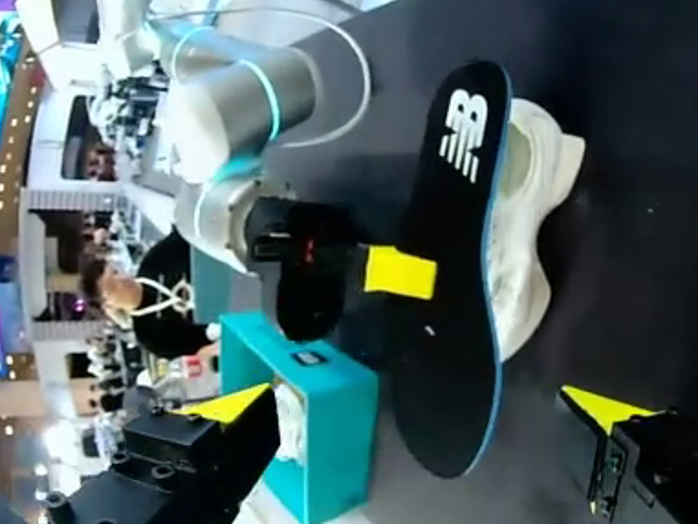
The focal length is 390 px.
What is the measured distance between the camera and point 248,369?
86.4cm

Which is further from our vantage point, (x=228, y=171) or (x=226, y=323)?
(x=226, y=323)

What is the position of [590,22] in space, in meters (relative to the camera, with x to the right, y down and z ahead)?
(0.267, -0.280, 0.320)

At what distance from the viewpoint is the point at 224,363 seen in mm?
824

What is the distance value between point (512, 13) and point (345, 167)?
38.5cm

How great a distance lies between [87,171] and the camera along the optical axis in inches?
228.64

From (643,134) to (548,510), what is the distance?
461 millimetres

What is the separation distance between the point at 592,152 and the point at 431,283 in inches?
10.68

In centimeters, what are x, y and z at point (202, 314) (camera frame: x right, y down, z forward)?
(-48.6, 17.1, 120.9)

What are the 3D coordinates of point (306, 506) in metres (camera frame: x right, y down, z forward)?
(-0.087, 0.406, 0.555)

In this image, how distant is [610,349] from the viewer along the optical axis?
0.328 meters

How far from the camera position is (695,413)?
24.6 centimetres

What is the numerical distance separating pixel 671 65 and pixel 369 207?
486 millimetres

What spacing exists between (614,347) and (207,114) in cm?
47.8

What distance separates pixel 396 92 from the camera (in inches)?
22.68

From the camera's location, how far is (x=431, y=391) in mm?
221

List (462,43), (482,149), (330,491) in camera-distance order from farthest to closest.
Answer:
(330,491)
(462,43)
(482,149)

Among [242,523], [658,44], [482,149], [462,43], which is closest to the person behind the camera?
[482,149]

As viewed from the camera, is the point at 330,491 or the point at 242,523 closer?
the point at 330,491

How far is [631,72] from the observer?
0.293 meters

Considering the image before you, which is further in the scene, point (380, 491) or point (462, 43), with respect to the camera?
point (380, 491)

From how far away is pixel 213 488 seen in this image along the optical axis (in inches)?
2.88

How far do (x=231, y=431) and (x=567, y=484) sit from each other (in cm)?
45.0
